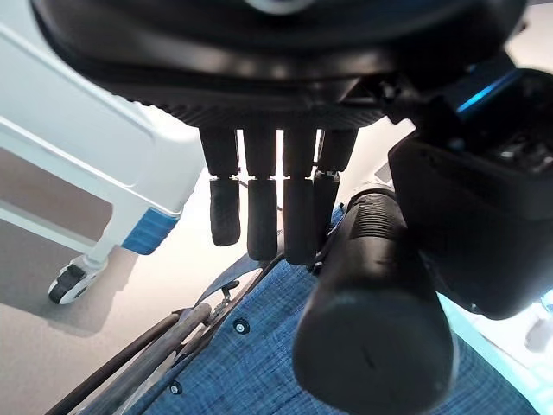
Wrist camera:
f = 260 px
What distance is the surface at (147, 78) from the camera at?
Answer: 0.057 m
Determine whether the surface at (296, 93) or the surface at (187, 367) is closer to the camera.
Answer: the surface at (296, 93)
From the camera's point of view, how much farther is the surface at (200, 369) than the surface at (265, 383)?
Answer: 0.030 m
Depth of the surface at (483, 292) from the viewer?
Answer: 0.064 m
